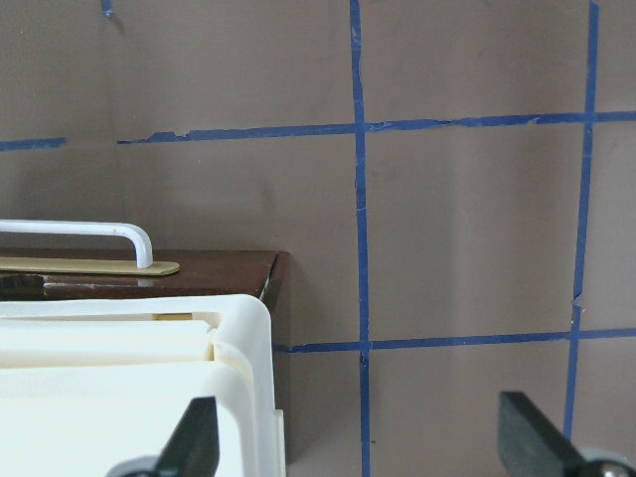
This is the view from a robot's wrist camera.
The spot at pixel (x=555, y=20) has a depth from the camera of 46 centimetres.
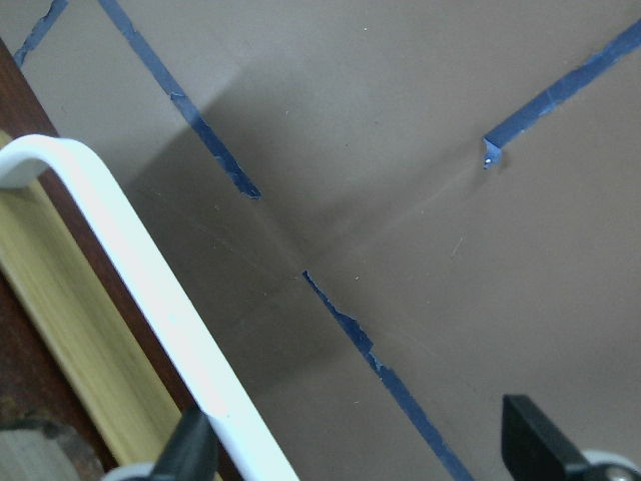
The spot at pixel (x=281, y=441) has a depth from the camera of 30 centimetres.
